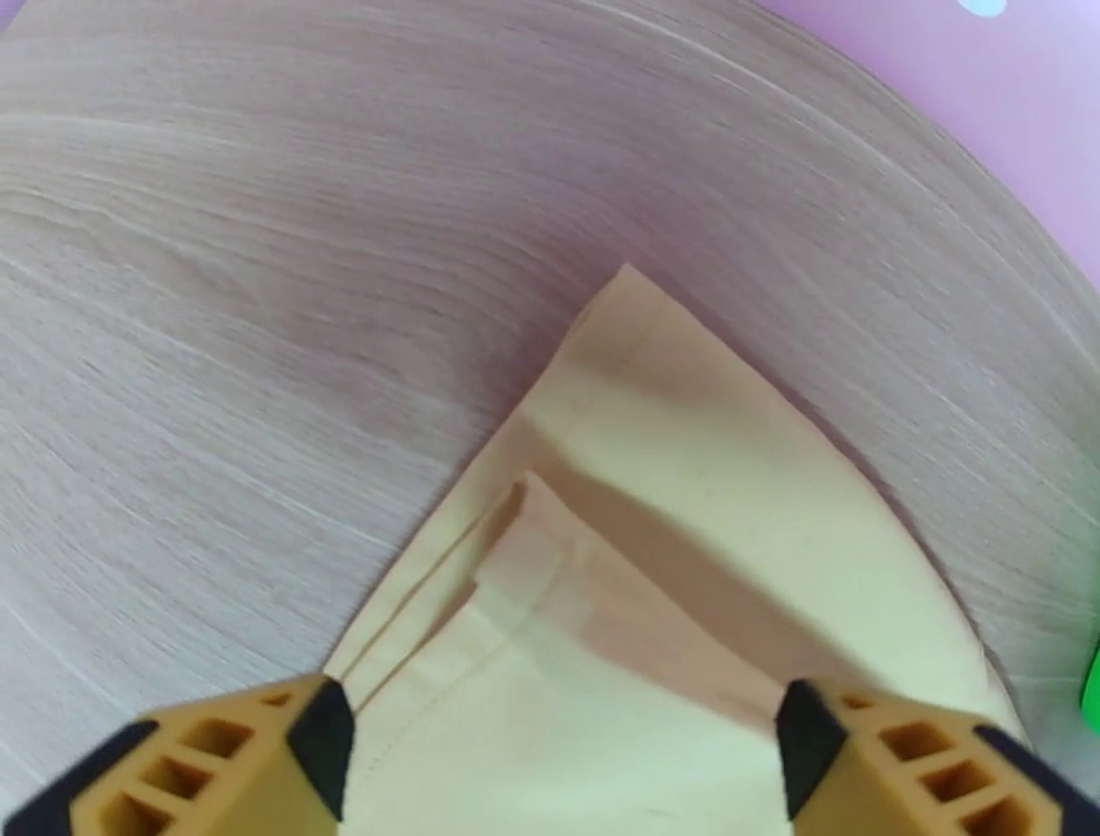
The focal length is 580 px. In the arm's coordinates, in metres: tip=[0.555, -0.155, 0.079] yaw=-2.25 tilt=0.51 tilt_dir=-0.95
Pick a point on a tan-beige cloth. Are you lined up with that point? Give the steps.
Tan-beige cloth: pixel (659, 550)
Spot straight below the gripper: (531, 605)
Gap right in the picture ≈ 0.036 m
Gap up in the picture ≈ 0.014 m
Picture right, in the arm's axes = (cos(yaw), sin(yaw)) = (cos(-2.25), sin(-2.25)) = (-0.628, -0.778)
Picture up, in the arm's axes = (-sin(yaw), cos(yaw)) = (0.778, -0.628)
Move = gap right × picture right + gap up × picture up = 0.036 × (-0.628, -0.778) + 0.014 × (0.778, -0.628) = (-0.012, -0.037) m
New position = tip + move = (0.555, -0.155) + (-0.012, -0.037) = (0.543, -0.192) m
Length of the move = √((-0.012)² + (-0.037)²) = 0.039 m
Lined up (within 0.02 m)? 0.039 ≥ 0.02, so no
